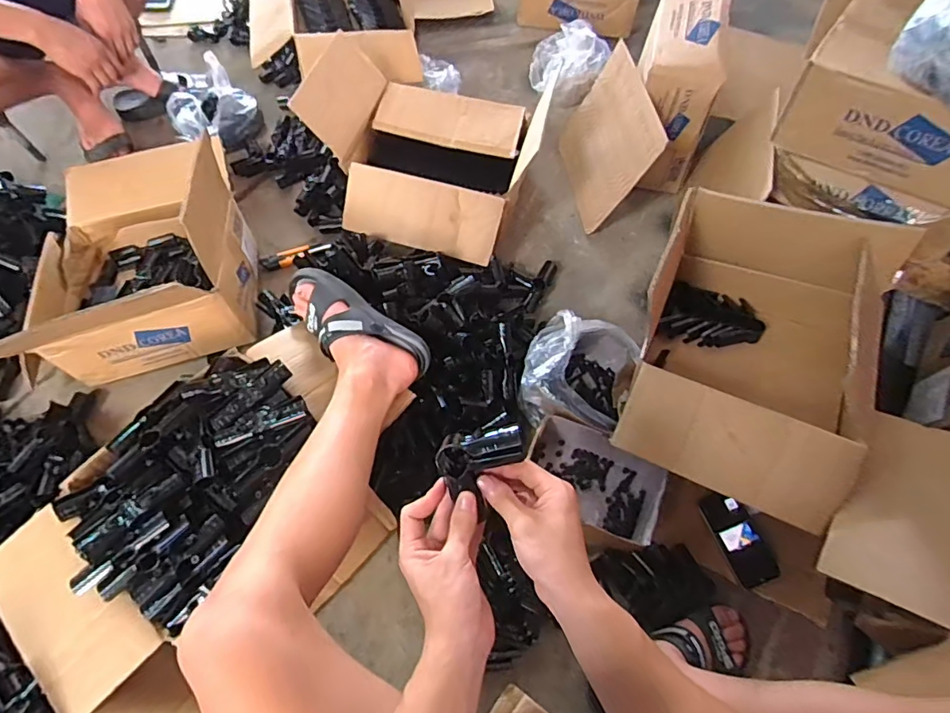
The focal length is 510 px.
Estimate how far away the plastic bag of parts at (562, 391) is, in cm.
88.0
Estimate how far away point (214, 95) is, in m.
1.12
